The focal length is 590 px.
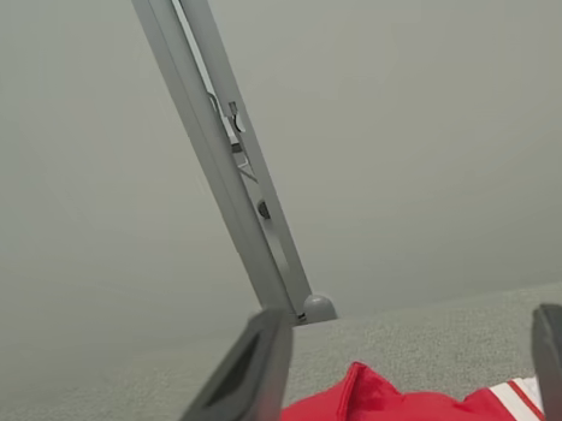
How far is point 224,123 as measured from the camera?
711 millimetres

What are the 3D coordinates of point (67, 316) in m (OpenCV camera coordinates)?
(-0.281, 0.145, 0.868)

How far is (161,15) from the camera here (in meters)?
0.677

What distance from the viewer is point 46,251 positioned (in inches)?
32.75

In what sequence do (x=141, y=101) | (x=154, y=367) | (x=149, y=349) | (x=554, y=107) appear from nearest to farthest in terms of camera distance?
(x=154, y=367) < (x=554, y=107) < (x=141, y=101) < (x=149, y=349)

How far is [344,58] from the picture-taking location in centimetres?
64.3

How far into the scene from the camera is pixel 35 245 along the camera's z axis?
833 millimetres

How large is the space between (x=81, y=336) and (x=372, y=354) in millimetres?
602

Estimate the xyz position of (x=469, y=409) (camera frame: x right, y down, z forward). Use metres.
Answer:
(0.090, 0.096, 0.272)

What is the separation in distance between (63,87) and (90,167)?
0.097m

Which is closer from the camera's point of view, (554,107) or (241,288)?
(554,107)

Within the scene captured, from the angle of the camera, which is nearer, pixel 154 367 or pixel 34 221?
pixel 154 367

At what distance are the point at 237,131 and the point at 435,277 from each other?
0.293m

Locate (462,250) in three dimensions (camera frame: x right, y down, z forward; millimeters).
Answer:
(217, 49, 690)

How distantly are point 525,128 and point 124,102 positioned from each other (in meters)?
0.450

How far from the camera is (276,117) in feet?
2.266

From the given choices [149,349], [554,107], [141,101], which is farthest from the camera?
[149,349]

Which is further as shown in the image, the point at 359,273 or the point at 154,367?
the point at 359,273

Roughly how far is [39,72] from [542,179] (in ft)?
1.904

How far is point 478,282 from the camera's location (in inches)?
27.53

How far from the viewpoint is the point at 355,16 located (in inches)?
24.52

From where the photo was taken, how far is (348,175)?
693 mm

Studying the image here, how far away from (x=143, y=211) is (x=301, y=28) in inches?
11.72
